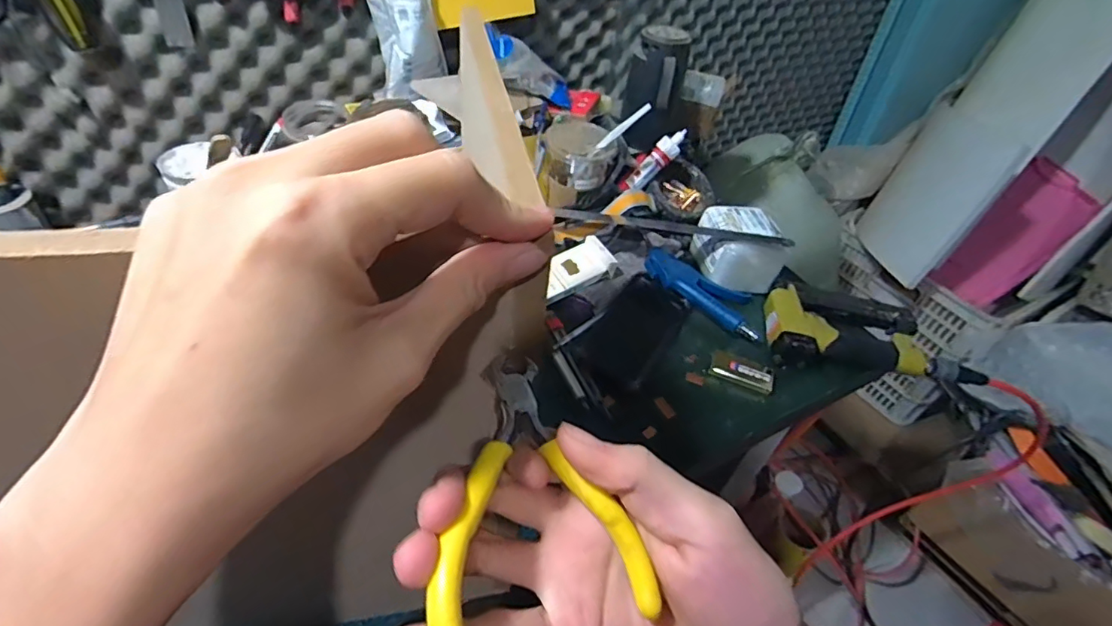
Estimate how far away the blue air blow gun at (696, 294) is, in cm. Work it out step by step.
Edges: (648, 274), (758, 333)
Actual span ≈ 15.5 cm
Span in pixels = √((758 - 648)² + (333 - 274)²) = 125 px
Focal length ≈ 540 px
Depth = focal length × actual span / span in pixels = 540 × 15.5 / 125 = 67.0 cm
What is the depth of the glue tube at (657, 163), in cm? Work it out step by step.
Edges: (684, 129), (623, 190)
Actual span ≈ 12.2 cm
Span in pixels = √((684 - 623)² + (190 - 129)²) = 86 px
Depth = focal length × actual span / span in pixels = 540 × 12.2 / 86 = 76.6 cm
